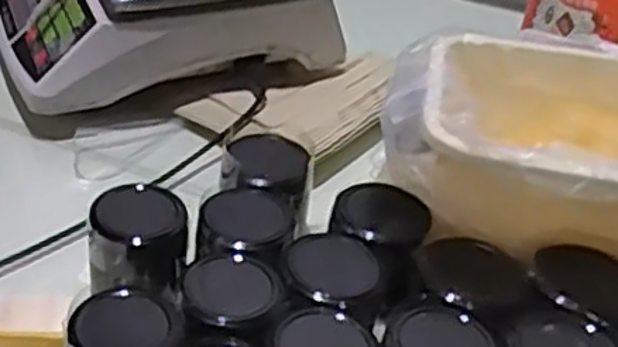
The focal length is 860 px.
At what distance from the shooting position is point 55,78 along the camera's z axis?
28.16 inches

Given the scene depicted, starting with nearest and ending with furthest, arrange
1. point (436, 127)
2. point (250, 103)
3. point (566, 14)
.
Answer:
point (436, 127) < point (250, 103) < point (566, 14)

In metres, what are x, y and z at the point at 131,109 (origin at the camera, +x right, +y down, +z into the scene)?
(-0.160, -0.058, 0.758)

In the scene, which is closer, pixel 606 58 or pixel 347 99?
pixel 606 58

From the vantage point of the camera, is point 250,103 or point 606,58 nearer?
point 606,58

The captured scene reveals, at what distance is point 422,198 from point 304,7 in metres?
0.254

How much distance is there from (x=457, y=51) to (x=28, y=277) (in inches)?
14.34

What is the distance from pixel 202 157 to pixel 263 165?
0.117 m

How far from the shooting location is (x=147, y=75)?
74.8 centimetres

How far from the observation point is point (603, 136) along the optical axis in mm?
679

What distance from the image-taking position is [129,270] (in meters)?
0.541

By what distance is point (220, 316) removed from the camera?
501 millimetres

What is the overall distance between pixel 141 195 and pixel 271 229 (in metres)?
0.090

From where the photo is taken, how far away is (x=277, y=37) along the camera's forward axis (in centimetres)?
78.0

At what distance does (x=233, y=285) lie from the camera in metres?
0.516

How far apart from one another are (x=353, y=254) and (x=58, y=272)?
21.9 centimetres

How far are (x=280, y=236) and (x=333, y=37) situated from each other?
304mm

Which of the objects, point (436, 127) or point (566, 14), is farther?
point (566, 14)

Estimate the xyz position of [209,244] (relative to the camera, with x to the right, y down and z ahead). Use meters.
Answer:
(-0.066, 0.047, 0.556)

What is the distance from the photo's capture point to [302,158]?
2.062 ft

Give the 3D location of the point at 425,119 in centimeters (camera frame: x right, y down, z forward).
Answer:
(7.4, -3.5, 57.9)

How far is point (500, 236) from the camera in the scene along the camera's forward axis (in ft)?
1.910

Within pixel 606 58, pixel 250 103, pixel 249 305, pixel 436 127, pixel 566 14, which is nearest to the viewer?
pixel 249 305
